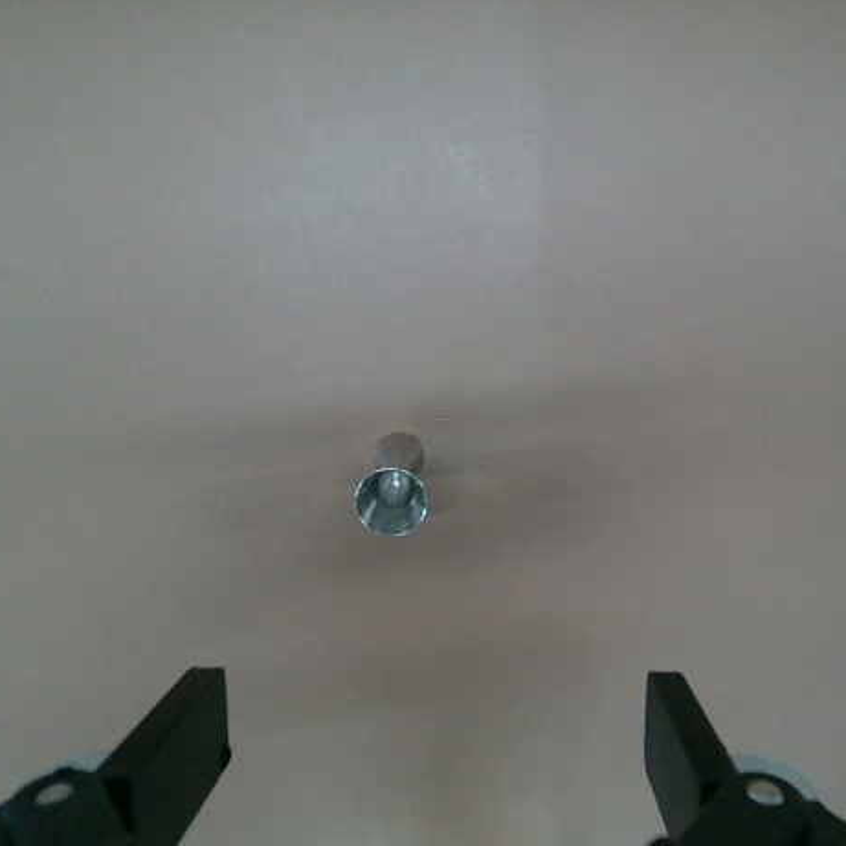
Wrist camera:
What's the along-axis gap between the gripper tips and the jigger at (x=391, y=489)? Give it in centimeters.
37.9 cm
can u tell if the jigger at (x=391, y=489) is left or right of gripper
Left
